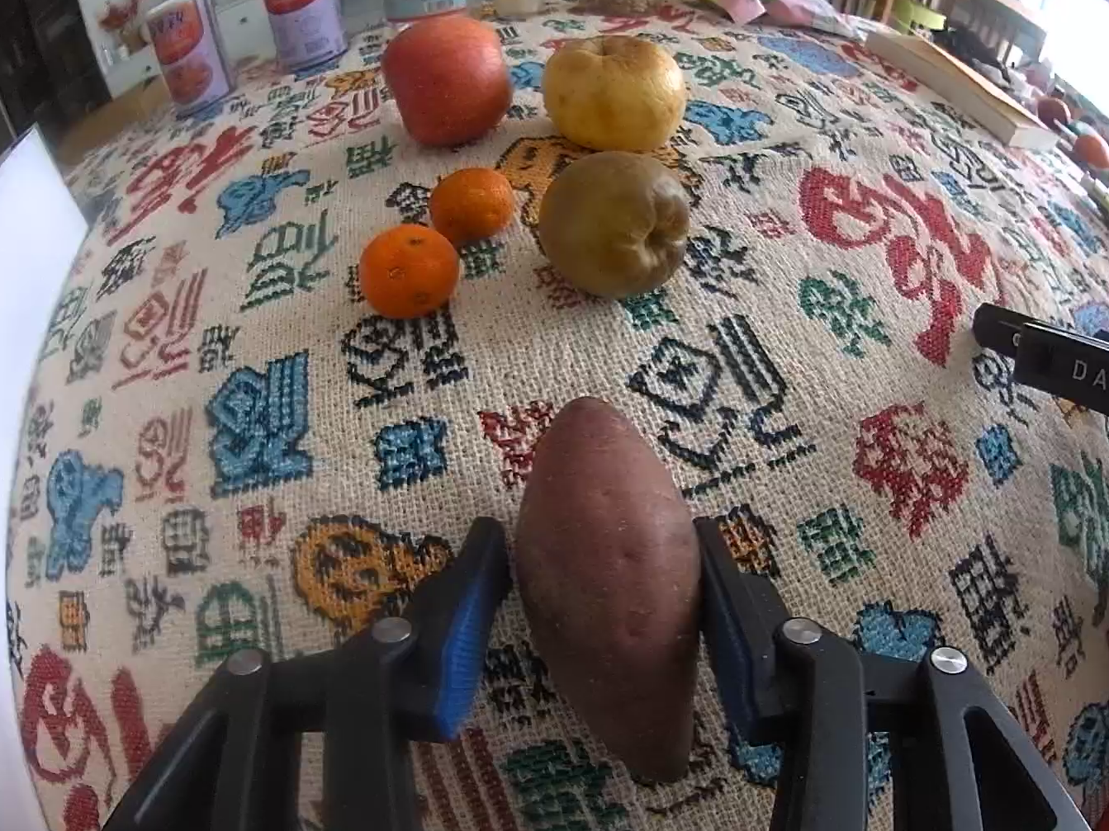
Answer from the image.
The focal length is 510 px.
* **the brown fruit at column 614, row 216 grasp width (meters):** 0.047
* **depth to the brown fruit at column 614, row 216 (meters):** 0.142
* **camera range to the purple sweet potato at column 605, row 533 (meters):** 0.093
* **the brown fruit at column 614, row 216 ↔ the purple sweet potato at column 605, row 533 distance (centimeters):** 9.3
